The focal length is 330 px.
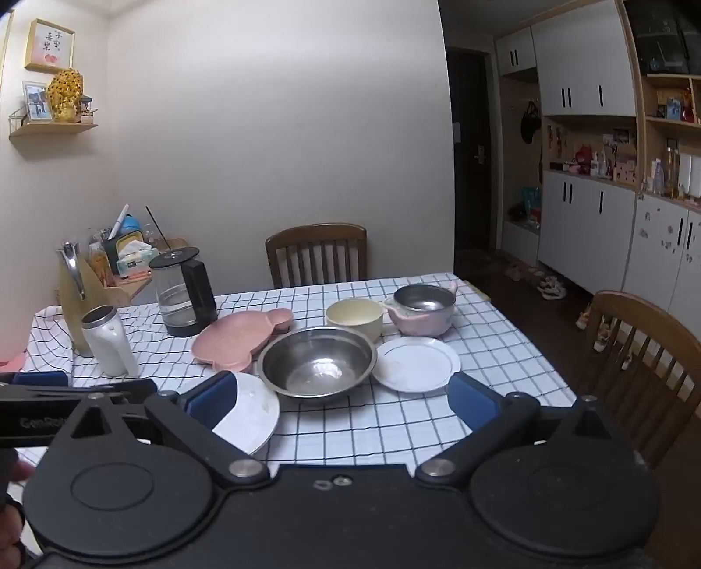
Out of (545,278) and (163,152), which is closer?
(163,152)

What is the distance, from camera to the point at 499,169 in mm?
2834

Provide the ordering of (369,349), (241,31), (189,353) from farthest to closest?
(241,31), (189,353), (369,349)

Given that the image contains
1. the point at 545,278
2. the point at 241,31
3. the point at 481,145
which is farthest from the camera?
the point at 481,145

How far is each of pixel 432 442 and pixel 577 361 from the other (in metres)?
1.714

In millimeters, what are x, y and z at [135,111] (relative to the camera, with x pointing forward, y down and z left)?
(1143, -902, 1012)

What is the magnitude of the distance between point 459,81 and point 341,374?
3249 millimetres

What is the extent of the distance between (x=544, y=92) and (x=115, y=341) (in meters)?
3.018

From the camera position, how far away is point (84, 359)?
62.3cm

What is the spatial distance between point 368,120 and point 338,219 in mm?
483

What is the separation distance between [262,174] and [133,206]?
2.262ft

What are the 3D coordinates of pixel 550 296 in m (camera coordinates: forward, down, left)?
(2.236, -0.014, -1.648)

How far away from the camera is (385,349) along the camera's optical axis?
601 mm

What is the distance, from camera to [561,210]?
6.876ft

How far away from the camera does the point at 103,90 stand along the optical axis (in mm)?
1026

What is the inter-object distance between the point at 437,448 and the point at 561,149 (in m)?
2.856

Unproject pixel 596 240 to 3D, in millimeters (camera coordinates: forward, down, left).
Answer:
(1761, -402, -1765)

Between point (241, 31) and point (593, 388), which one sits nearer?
point (593, 388)

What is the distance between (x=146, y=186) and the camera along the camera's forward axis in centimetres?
130.7

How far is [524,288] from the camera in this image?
2472 mm

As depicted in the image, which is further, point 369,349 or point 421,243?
point 421,243

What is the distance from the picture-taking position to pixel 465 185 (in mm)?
3034

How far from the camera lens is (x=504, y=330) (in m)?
0.629
